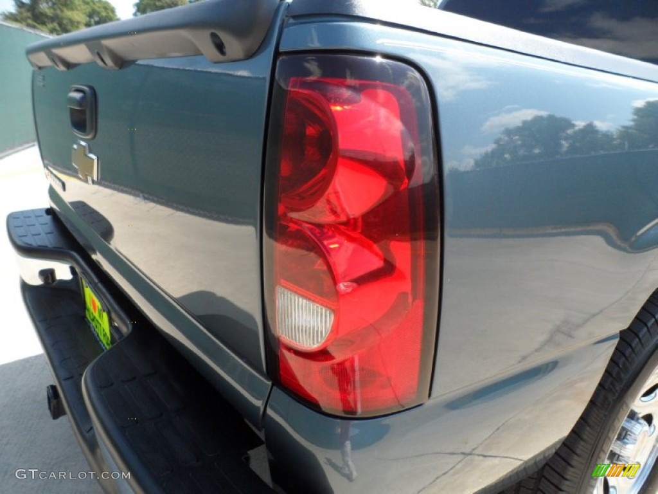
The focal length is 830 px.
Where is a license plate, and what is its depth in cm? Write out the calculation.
Location: (97, 314)
Edge pixels: (81, 276), (108, 347)
Apparent size = √((108 - 81)² + (347 - 276)²) = 76 px
True size ≈ 18.1 cm
Depth = focal length · true size / apparent size = 830 · 18.1 / 76 = 197.7 cm
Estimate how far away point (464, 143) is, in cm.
132.4
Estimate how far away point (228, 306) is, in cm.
149.1
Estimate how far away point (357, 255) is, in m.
1.311
